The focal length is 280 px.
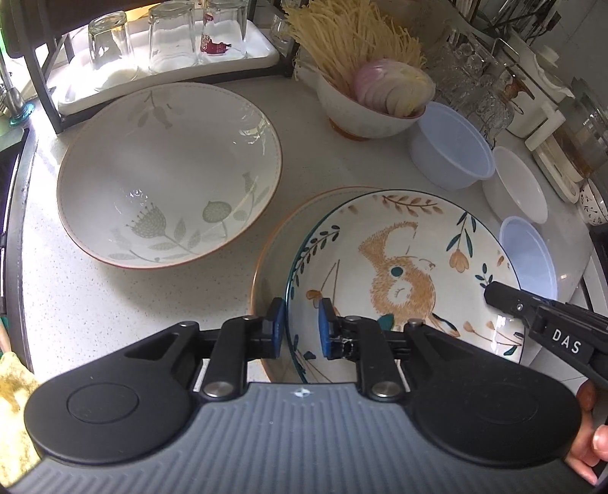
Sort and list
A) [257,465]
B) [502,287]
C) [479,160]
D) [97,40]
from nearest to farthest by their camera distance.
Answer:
[257,465] < [502,287] < [97,40] < [479,160]

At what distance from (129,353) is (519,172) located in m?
0.465

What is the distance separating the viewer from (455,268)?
20.3cm

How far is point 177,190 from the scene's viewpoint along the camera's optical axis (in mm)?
215

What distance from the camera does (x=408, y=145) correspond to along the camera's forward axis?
309 mm

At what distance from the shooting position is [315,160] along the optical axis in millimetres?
267

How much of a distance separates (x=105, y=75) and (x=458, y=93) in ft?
1.495

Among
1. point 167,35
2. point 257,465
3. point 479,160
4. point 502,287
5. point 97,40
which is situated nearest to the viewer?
point 257,465

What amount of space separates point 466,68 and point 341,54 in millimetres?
206

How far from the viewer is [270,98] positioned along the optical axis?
29.3 cm

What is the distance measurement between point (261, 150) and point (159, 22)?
218mm

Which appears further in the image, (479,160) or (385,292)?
(479,160)

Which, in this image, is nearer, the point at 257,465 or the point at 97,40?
the point at 257,465

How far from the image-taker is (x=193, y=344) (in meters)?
0.084

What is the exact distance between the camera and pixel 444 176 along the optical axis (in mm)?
282

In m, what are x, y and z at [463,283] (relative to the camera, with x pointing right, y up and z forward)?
(0.127, -0.036, 0.200)

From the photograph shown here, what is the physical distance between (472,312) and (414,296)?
0.052m

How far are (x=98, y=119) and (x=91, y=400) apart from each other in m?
0.244

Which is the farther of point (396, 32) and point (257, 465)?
point (396, 32)

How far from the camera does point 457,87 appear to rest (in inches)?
11.99

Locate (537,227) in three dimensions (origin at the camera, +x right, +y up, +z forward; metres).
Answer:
(0.372, 0.018, 0.340)

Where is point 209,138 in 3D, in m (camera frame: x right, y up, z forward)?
(-0.088, 0.093, 0.244)

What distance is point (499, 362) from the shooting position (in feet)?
0.201
